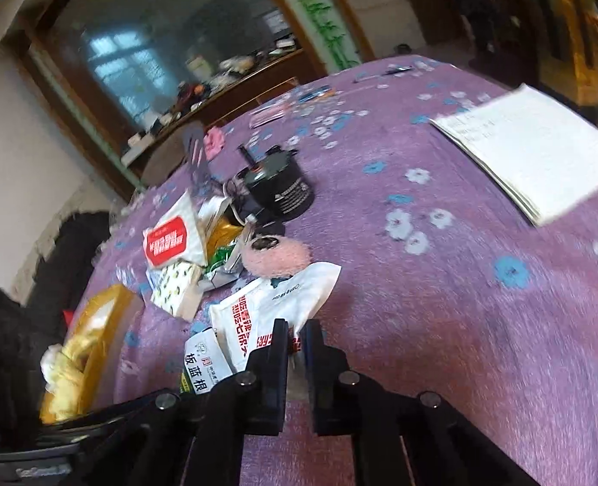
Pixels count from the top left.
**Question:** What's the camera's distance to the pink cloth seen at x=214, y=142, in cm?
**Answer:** Approximately 62.0 cm

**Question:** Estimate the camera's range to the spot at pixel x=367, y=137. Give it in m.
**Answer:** Approximately 0.311 m

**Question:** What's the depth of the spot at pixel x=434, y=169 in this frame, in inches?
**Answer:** Approximately 8.5 in

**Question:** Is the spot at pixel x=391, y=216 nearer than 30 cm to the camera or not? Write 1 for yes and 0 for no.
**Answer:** 1

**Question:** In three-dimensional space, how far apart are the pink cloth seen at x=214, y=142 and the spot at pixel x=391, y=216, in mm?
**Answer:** Approximately 560 mm

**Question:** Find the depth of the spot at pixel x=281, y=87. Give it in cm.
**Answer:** Approximately 107.7 cm

